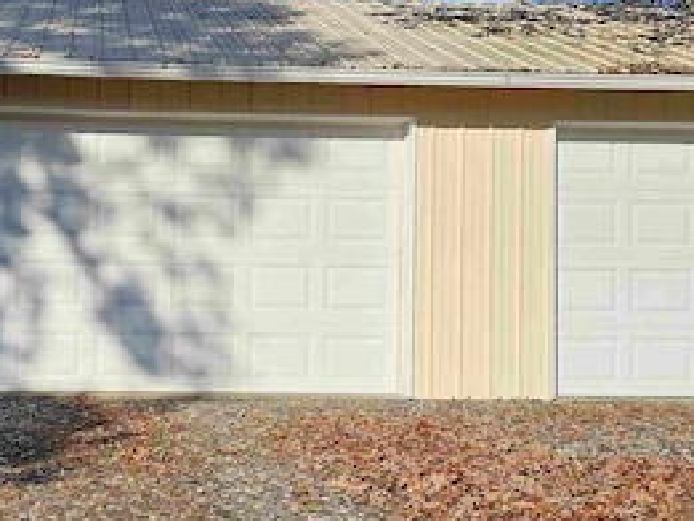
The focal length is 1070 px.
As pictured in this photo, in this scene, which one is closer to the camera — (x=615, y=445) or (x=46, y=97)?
(x=615, y=445)

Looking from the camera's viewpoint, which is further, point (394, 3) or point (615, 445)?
point (394, 3)

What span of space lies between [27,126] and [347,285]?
2728 millimetres

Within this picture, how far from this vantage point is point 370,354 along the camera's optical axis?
8369 millimetres

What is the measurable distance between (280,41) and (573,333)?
11.0ft

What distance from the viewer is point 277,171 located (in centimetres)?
832

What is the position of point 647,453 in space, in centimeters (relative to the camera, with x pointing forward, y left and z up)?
(636, -168, -110)

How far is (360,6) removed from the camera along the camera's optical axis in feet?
36.6

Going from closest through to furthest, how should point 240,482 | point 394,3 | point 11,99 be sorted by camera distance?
point 240,482, point 11,99, point 394,3

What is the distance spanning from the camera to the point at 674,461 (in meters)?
6.15

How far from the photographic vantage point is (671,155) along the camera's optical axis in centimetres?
888

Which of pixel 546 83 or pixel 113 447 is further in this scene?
pixel 546 83

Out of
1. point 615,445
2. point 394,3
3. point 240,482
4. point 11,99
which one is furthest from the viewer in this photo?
point 394,3

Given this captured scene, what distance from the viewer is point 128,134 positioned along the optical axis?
320 inches

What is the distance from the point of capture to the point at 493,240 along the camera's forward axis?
8.47m

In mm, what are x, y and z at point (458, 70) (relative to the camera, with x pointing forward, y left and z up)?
(8186, -794, 1391)

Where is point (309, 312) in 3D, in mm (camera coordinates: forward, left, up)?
(8316, 298, -403)

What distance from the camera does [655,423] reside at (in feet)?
24.2

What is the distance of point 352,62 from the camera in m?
8.29

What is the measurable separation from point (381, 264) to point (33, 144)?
2.82 meters

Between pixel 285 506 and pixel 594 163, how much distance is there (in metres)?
4.75

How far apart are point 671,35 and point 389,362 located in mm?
4113

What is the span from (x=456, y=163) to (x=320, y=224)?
3.69 ft
